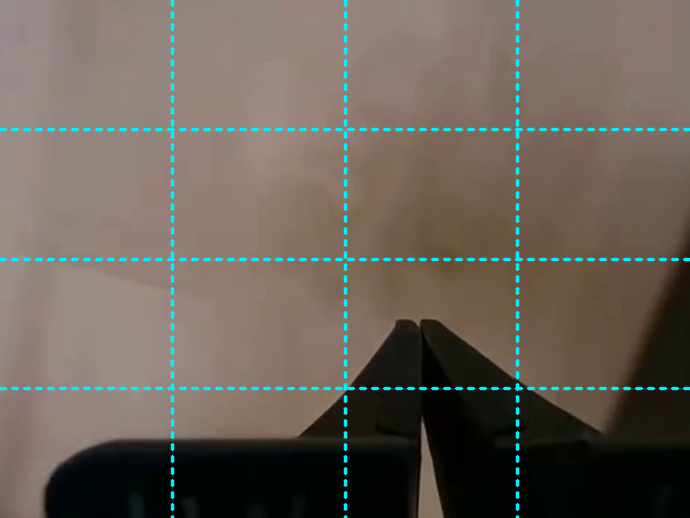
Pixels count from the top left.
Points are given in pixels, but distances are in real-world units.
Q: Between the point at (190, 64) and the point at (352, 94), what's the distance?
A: Approximately 48 mm.
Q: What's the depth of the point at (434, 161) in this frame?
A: It's roughly 137 mm from the lens.
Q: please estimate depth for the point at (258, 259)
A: 147 mm, roughly.
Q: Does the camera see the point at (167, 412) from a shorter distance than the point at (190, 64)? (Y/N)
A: N
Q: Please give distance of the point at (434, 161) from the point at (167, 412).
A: Best guess: 120 mm.
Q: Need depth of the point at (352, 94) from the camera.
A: The depth is 135 mm.
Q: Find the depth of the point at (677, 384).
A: Roughly 144 mm.
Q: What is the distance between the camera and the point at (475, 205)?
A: 138 mm, roughly.
